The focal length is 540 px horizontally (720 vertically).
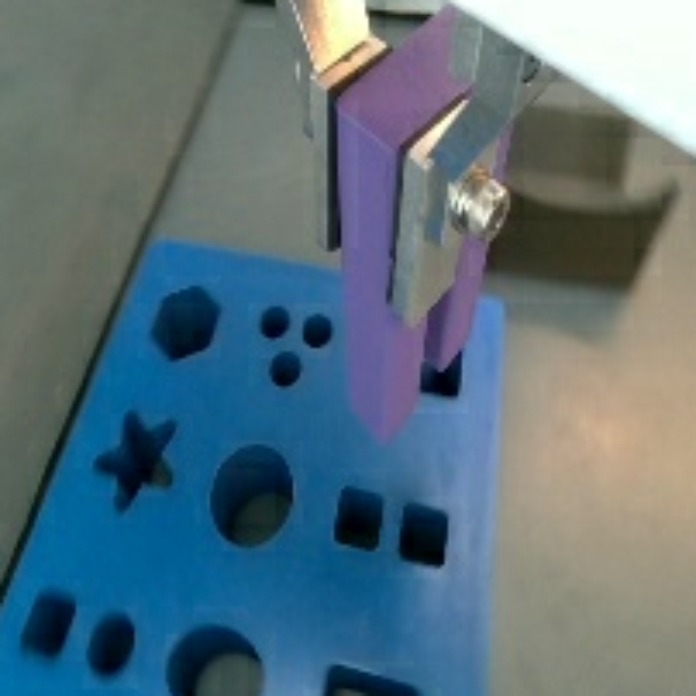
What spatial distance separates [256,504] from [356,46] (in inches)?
9.23

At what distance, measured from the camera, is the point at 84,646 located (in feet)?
0.816

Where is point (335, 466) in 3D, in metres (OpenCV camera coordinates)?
(-0.006, 0.047, 0.283)

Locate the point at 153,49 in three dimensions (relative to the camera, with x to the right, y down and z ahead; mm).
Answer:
(-160, -184, 444)

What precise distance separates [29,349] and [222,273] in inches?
4.98

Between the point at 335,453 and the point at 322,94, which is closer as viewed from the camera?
the point at 322,94

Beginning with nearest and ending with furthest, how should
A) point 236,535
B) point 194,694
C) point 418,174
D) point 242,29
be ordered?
point 418,174 → point 194,694 → point 236,535 → point 242,29

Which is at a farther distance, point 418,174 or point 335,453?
point 335,453

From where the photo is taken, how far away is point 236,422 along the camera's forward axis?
0.974 feet

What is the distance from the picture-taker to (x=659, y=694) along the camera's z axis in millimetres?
275

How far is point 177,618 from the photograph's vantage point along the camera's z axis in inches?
9.95

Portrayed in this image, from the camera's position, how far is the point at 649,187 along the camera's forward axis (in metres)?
0.426

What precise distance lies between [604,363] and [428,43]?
0.906 feet

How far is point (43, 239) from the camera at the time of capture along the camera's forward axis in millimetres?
347

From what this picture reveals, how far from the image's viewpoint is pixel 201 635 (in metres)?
0.259

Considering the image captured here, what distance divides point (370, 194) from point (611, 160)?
0.360 meters

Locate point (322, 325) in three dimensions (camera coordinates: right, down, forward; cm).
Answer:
(-1.6, -1.0, 32.9)

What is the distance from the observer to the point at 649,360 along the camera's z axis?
36.1 cm

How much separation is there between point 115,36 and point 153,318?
0.612ft

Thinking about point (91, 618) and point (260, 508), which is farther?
point (260, 508)

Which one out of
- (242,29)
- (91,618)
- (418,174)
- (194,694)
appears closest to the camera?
(418,174)

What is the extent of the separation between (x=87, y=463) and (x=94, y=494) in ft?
0.050

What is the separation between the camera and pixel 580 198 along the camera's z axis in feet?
1.381
